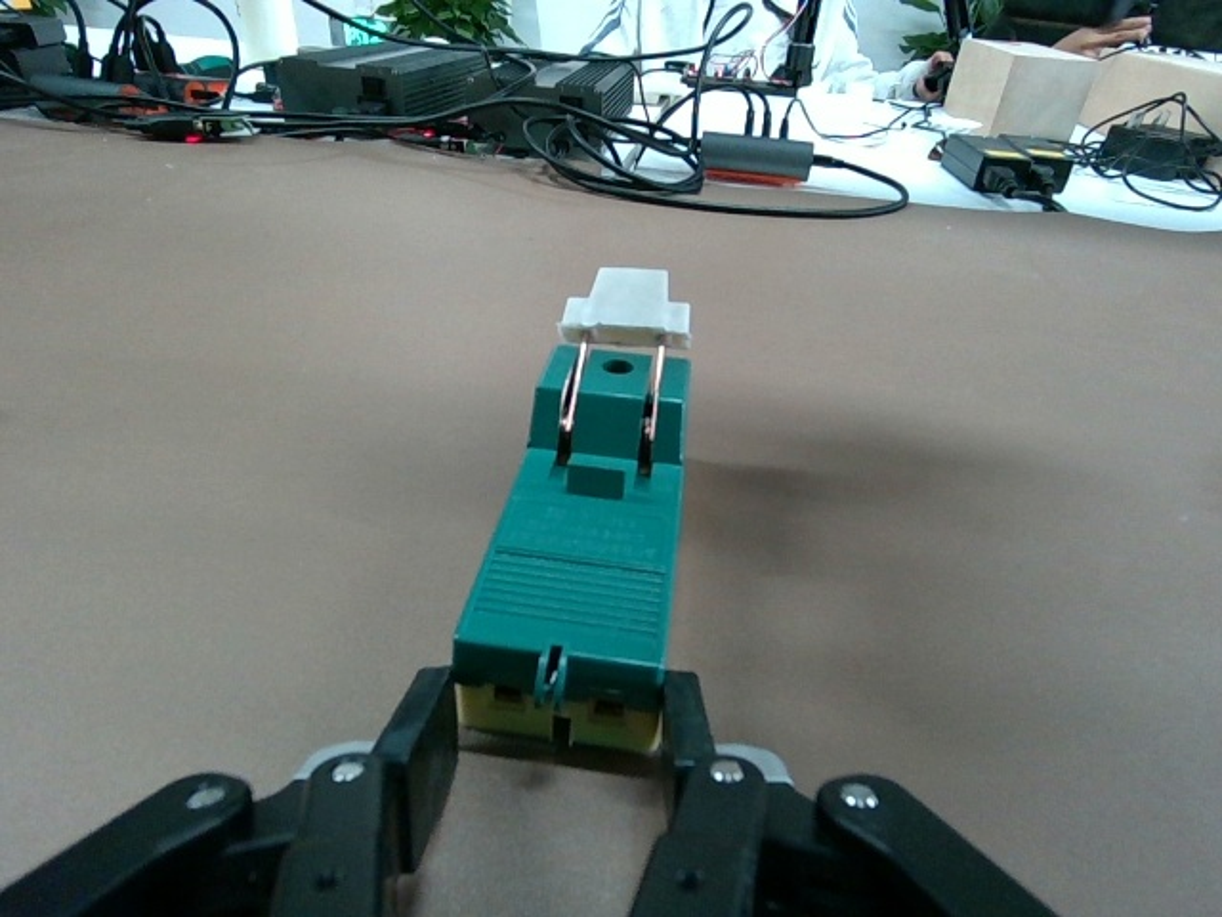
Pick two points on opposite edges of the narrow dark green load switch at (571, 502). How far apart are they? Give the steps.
Physical size ≈ 4.2 cm
Edge pixels: (510, 496), (681, 514)
Apparent size = sqrt((681 - 510)^2 + (514 - 496)^2) = 172 px
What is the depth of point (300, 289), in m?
0.362
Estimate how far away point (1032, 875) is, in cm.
14.3
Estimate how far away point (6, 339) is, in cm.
30.0
